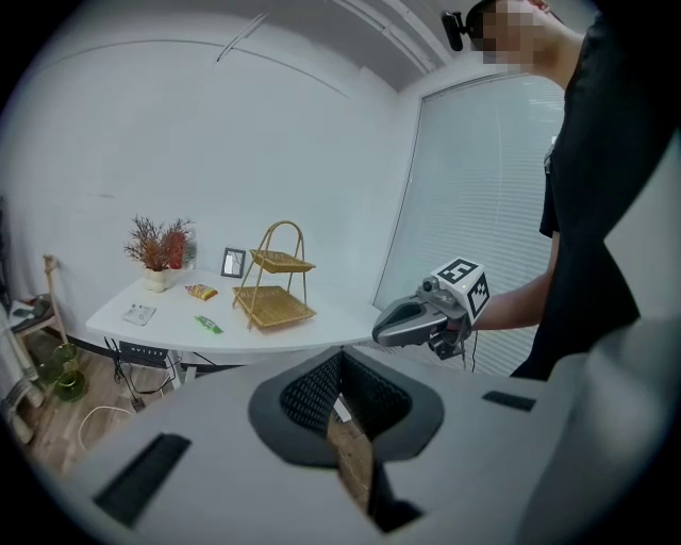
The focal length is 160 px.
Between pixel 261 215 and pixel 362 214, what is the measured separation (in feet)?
2.020

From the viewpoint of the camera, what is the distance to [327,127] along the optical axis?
32.06 inches

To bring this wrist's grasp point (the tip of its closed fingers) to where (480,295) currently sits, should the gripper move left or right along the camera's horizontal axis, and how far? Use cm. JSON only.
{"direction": "right", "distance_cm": 19.8}

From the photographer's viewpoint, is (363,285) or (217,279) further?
(363,285)

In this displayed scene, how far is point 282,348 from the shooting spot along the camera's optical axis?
1.373 ft

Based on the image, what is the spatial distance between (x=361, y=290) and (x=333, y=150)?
36.04 inches

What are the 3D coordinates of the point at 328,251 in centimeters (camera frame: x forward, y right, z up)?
(98.6, -7.0, 10.6)

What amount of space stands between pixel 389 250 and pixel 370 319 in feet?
1.483

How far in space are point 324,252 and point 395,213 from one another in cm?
51.3

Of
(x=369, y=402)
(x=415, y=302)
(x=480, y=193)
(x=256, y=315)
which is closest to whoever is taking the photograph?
(x=369, y=402)

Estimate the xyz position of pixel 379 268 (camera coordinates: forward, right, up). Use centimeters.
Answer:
(100.0, 25.3, 0.0)

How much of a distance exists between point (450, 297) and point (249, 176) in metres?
0.986

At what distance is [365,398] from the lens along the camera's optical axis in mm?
73

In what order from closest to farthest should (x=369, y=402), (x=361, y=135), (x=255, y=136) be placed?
(x=369, y=402)
(x=255, y=136)
(x=361, y=135)

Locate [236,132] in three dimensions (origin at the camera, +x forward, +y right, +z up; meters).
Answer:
(0.618, -0.553, 0.736)

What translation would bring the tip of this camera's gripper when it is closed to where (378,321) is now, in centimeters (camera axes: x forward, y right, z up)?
(12.3, 5.1, -2.7)

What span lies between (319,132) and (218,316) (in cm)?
109.3

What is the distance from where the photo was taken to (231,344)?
35.0 centimetres

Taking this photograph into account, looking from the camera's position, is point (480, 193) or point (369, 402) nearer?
point (369, 402)

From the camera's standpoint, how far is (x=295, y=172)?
0.817 meters

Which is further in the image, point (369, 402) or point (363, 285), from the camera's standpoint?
point (363, 285)

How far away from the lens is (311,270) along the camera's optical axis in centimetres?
99.3

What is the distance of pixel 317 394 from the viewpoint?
70mm

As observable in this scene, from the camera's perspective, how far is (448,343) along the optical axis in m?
0.209

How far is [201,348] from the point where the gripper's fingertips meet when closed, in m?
0.417

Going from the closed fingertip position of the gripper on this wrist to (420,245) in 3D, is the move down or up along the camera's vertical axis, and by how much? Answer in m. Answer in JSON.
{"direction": "up", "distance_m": 0.181}

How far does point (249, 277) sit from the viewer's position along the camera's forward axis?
0.838 meters
